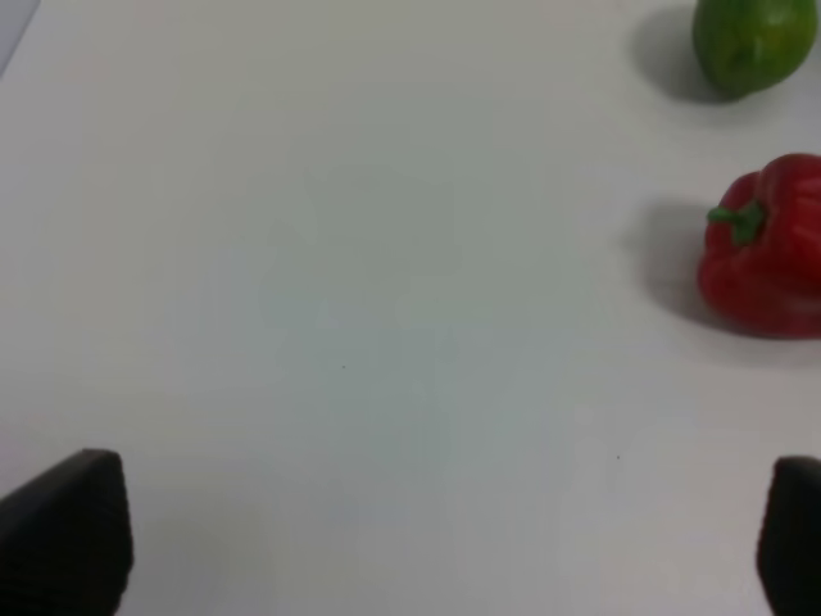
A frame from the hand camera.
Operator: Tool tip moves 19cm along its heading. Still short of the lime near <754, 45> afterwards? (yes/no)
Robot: yes
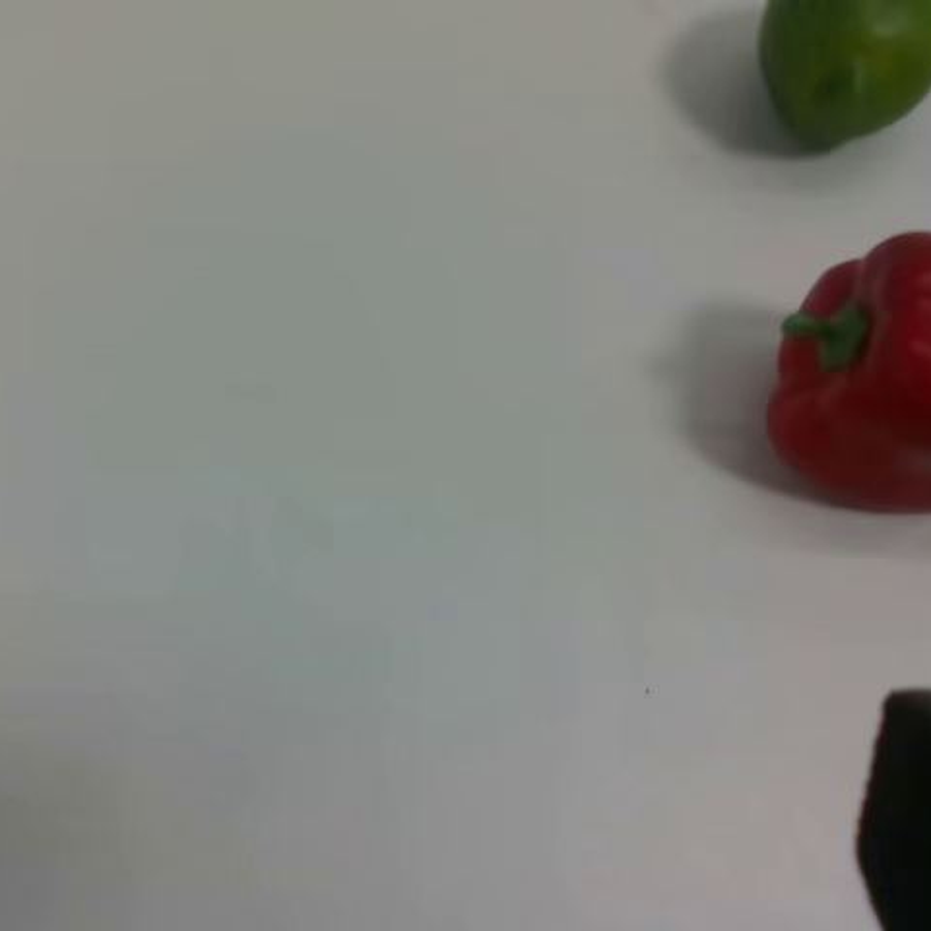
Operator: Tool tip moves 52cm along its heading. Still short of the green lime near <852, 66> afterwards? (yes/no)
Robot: no
